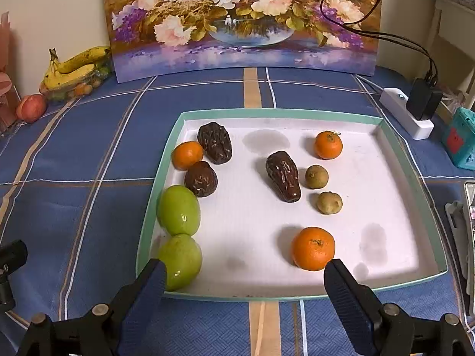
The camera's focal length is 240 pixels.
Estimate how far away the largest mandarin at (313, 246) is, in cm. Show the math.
Actual size: about 3.7 cm
Edge pixels: (313, 226), (313, 271)
Size in the image = 271 - 226 = 45 px
Depth = focal length * actual size / size in the image = 240 * 3.7 / 45 = 19.7 cm
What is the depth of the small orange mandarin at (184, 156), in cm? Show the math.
Actual size: about 3.8 cm
Edge pixels: (172, 164), (201, 145)
Size in the image = sqrt((201 - 172)^2 + (164 - 145)^2) = 35 px
Depth = focal length * actual size / size in the image = 240 * 3.8 / 35 = 26.1 cm
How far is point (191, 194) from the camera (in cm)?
21.3
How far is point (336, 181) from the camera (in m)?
0.257
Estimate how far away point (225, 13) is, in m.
0.352
